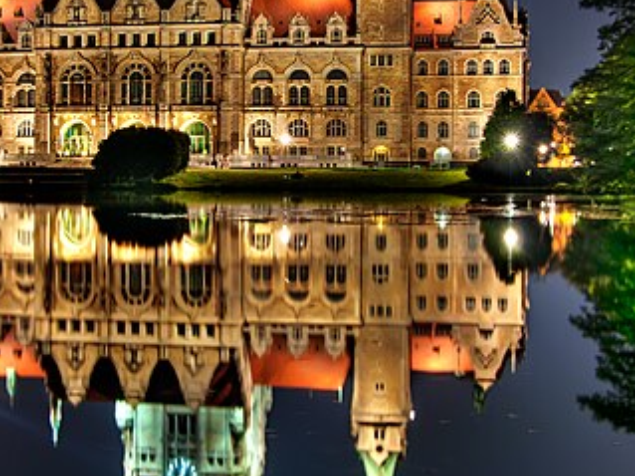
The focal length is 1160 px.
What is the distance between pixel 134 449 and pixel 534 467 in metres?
3.05

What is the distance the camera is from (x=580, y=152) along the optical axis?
51.1 metres

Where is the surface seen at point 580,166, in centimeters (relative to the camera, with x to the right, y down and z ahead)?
(1521, -420, 6806)

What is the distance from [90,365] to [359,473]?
4.35m

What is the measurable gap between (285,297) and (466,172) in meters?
56.6

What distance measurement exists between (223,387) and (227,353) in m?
1.83

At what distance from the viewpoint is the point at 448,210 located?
47150 mm

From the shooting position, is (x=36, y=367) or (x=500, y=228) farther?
(x=500, y=228)

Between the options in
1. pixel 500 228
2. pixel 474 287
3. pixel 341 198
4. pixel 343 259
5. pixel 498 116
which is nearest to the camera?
pixel 474 287

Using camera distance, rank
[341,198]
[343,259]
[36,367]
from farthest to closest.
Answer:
[341,198] > [343,259] > [36,367]

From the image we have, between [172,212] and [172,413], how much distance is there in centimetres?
3318

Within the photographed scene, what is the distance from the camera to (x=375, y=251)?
26.4 m

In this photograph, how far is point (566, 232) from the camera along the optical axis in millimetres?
34502

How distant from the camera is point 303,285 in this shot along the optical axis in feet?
64.1

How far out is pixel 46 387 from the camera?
11.2 meters

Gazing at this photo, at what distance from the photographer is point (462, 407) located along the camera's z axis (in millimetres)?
11089

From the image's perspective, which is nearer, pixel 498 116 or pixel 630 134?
pixel 630 134

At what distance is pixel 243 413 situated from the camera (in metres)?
10.2

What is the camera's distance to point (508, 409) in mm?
11101

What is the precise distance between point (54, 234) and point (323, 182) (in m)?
36.7

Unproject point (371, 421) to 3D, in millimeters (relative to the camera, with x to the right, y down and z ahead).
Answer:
(467, 1615, 10401)

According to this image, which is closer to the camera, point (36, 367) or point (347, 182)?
point (36, 367)

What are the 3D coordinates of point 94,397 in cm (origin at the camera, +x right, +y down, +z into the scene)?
(-206, 147, 1068)
